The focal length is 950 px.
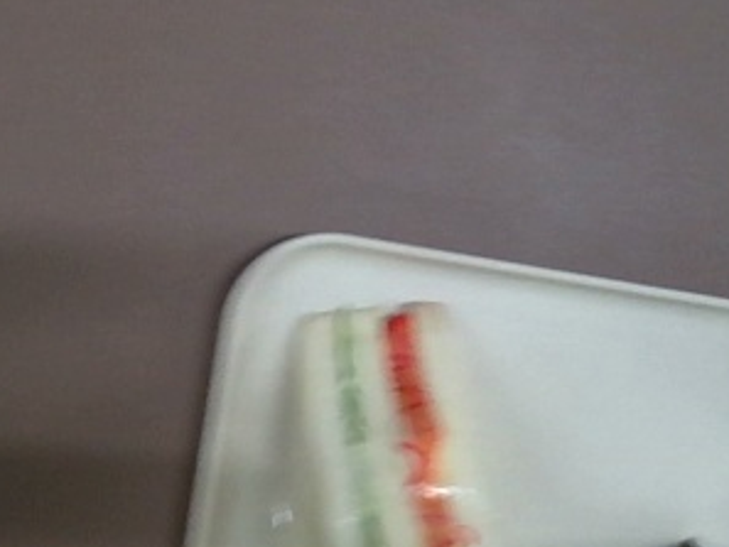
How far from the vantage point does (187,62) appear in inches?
12.58

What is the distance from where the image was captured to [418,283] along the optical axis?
0.338 meters

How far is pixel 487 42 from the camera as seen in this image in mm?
337

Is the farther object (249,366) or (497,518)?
(497,518)

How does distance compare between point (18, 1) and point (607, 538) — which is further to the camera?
point (607, 538)

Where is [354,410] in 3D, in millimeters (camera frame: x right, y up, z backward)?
(-4, -45, -313)

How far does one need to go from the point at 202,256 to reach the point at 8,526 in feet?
0.384

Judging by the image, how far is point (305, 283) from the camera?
328 millimetres

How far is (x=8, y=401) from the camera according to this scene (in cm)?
31.8

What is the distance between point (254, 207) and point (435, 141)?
0.067 metres

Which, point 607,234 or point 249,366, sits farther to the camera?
point 607,234

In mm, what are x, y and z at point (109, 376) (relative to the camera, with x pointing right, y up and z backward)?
(-89, -36, -323)

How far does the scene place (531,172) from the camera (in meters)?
0.344

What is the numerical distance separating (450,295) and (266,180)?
7.6cm

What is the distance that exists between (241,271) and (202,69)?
2.76 inches

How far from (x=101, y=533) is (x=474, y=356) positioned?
0.146 metres

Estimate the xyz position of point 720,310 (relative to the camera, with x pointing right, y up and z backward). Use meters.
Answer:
(0.127, -0.013, -0.359)

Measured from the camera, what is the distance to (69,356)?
0.320m

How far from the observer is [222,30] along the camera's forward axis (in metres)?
0.321

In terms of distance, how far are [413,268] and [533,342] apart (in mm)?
51

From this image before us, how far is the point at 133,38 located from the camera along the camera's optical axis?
0.316 metres
